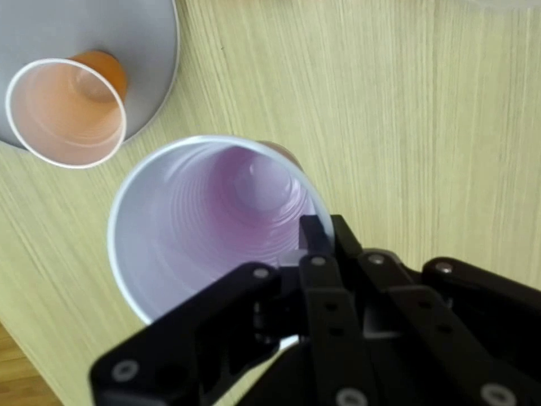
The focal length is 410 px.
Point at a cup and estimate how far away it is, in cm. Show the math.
Location: (66, 92)
Opposite edges: (5, 109), (124, 109)
Span in the image = 124 - 5 = 119 px
Actual span ≈ 10.9 cm
Distance from the camera = focal length · actual span / span in the image = 410 · 10.9 / 119 = 37.6 cm
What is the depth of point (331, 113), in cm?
47.4
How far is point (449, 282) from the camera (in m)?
0.116
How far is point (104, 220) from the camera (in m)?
0.531
